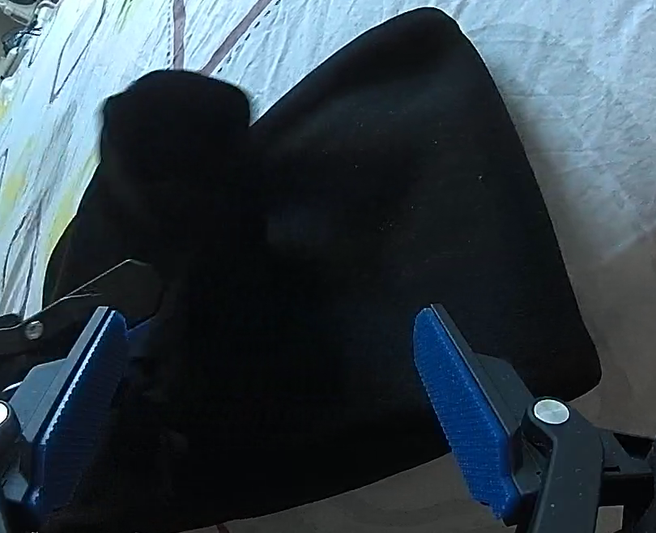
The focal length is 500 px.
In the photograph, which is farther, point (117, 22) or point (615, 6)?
point (117, 22)

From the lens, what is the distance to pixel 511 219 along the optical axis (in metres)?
0.142

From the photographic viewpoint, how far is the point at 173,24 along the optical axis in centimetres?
45.3

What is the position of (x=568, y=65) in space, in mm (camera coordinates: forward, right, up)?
(159, 92, 70)

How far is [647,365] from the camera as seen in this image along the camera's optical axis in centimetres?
12.7

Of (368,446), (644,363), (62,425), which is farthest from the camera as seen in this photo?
(368,446)

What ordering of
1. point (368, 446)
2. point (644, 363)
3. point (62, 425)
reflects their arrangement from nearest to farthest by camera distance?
point (62, 425), point (644, 363), point (368, 446)

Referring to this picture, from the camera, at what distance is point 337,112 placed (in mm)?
190

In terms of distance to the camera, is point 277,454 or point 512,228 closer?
point 512,228

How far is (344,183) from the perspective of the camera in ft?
0.594

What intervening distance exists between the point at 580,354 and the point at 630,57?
10.4 cm

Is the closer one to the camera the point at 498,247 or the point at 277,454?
the point at 498,247

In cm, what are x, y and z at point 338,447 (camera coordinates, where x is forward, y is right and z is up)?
(16.5, 0.5, -6.3)

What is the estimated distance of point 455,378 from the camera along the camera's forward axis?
92mm

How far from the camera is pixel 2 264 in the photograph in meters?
0.747

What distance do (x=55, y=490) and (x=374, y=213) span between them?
0.437 feet

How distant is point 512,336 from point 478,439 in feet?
0.192

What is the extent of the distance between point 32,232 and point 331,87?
0.615 meters

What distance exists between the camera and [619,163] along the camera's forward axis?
0.462 ft

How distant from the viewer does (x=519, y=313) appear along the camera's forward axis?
0.436ft

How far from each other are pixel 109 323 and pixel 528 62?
172mm

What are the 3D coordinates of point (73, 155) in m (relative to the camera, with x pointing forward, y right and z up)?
(0.583, -0.337, 0.140)

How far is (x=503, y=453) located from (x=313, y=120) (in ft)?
0.513
